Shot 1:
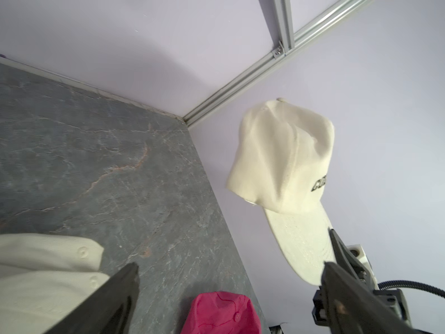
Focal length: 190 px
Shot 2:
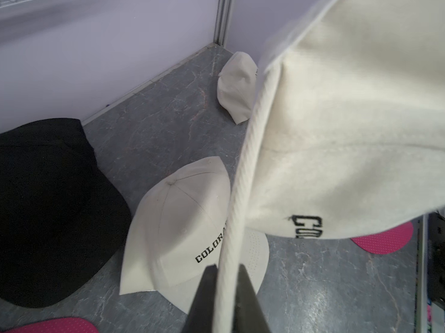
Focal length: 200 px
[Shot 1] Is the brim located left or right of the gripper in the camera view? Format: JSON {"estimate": "right"}
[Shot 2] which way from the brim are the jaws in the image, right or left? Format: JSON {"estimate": "right"}
